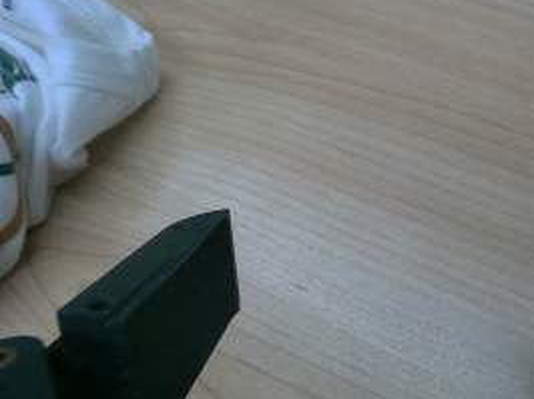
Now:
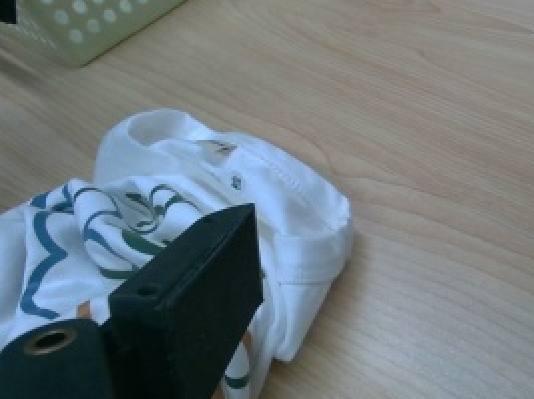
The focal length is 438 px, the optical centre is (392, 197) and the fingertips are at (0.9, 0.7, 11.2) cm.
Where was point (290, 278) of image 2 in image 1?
[62, 79]
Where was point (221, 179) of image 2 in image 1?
out of view
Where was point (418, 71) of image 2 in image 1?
out of view
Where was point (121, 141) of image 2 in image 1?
out of view
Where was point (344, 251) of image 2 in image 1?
[141, 76]
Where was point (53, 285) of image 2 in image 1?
out of view
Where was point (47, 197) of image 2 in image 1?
out of view
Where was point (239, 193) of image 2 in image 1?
[11, 11]
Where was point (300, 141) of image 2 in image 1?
[117, 2]
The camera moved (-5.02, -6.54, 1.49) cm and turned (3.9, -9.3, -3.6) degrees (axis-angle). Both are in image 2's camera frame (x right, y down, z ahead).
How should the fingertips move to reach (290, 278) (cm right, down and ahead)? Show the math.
Same point in image 1: (62, 79)
Lens distortion: small
With the camera's turn undone = (62, 79) rotated by (-3.9, 9.3, 3.6) degrees = (172, 104)
Parallax in y = 104 - 278 = -174 px
Pixels from centre = 104 - 197 = -93 px
Depth = (focal length × move down - pixels from centre × move ahead) / parallax = (438 × (-6.54) - (-93) × 1.49) / (-174) = (-2864.52 - (-138.57)) / (-174) = -2725.95 / (-174) = 15.7 cm
Right of the camera = (x - centre x) × depth / focal length = (290 - 392) × 15.7 / 438 = -3.7 cm
Down from the camera = (y - centre y) × depth / focal length = (278 - 197) × 15.7 / 438 = 2.9 cm
From the fingertips = (right, down, depth) - fingertips = (-3.7, 2.9, 15.7) - (0.9, 0.7, 11.2) = (-4.6, 2.2, 4.5) cm
Would the fingertips close on that exact spot? no
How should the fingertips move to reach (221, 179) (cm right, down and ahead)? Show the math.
Same point in image 1: out of view, so can't triangulate
Depth ≈ 18.2 cm
Right of the camera = (x - centre x) × depth / focal length = (221 - 392) × 18.2 / 438 = -7.1 cm
Down from the camera = (y - centre y) × depth / focal length = (179 - 197) × 18.2 / 438 = -0.7 cm
From the fingertips = (right, down, depth) - fingertips = (-7.1, -0.7, 18.2) - (0.9, 0.7, 11.2) = (-8.0, -1.4, 7.0) cm
Would the fingertips close on that exact spot? no
